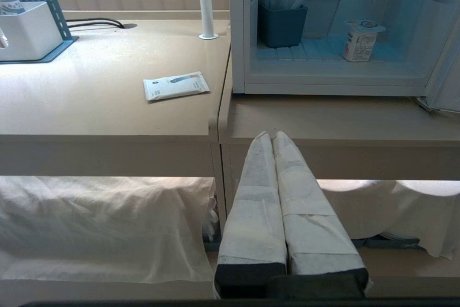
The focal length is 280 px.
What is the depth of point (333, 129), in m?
0.464
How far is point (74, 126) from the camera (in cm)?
46.4
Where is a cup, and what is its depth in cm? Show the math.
Pixel: (360, 39)
Opposite edges: (362, 61), (366, 21)
Span in pixels = sqrt((366 - 362)**2 + (61 - 21)**2) = 40 px
Physical span ~ 7.2 cm
Depth = focal length * physical span / span in pixels = 280 * 7.2 / 40 = 50.4 cm
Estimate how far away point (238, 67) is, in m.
0.487
